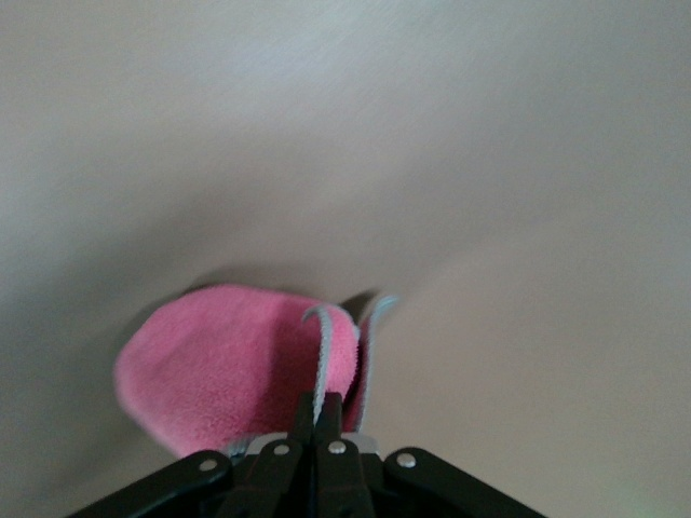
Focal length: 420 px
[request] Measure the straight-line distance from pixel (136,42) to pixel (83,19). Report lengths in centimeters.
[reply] Best guess: 2.1 centimeters.
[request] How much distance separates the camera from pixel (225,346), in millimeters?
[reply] Somewhere near 186 millimeters.
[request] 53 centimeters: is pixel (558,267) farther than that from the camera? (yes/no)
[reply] No
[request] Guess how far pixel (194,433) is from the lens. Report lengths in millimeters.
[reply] The depth is 164 millimeters.
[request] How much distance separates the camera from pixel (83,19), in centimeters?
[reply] Its depth is about 17.3 centimeters.
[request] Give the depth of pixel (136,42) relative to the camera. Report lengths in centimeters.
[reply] The depth is 18.0 centimeters.
